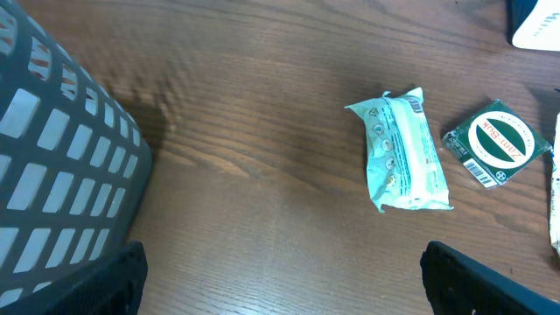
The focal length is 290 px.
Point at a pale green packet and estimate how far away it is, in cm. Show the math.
Position in the image: (407, 185)
Endpoints: (383, 95), (413, 209)
Size in pixels = √((413 - 383)² + (209 - 95)²) = 118 px
Real size ≈ 11.0 cm
Distance = focal length · real size / size in pixels = 290 · 11.0 / 118 = 27.0 cm
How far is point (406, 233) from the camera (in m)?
0.270
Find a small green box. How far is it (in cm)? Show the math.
Position in the image: (494, 143)
Endpoints: (465, 166), (523, 122)
Size in pixels = √((523 - 465)² + (166 - 122)²) = 73 px
Real size ≈ 6.4 cm
Distance = focal length · real size / size in pixels = 290 · 6.4 / 73 = 25.4 cm
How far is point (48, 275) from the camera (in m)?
0.185
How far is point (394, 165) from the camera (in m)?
0.255
